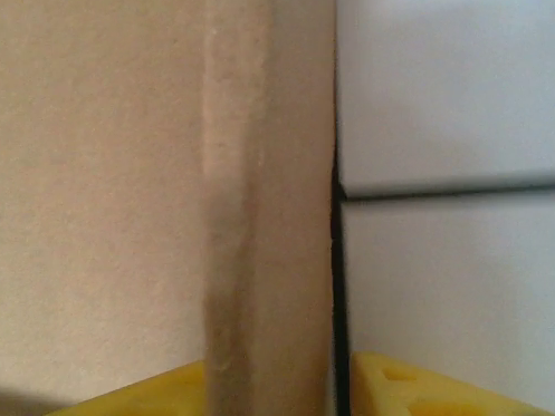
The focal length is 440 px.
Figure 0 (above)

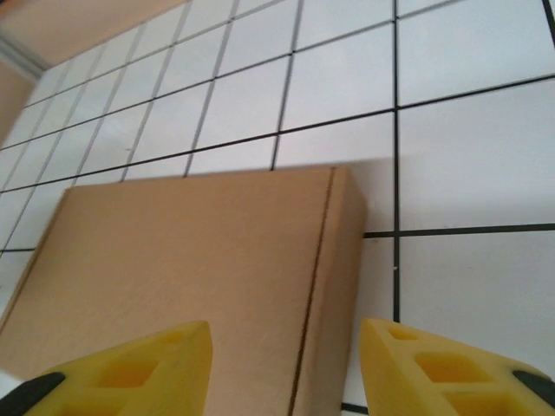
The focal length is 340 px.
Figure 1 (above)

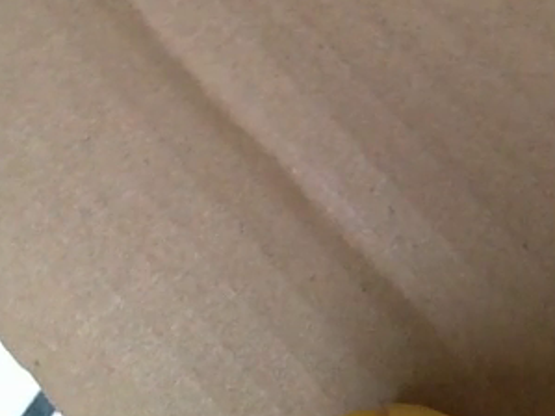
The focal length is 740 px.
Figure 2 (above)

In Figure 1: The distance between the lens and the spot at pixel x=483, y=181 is 20.3 centimetres.
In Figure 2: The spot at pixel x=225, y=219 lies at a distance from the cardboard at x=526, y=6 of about 4.9 centimetres.
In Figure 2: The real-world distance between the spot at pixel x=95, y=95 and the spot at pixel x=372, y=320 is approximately 5.0 centimetres.
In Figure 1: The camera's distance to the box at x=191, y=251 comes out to 21.7 centimetres.
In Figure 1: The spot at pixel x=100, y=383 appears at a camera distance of 6.5 centimetres.
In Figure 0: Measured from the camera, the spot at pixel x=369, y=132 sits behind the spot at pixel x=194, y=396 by 2.7 centimetres.
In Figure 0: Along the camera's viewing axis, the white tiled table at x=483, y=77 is 9.1 centimetres out.
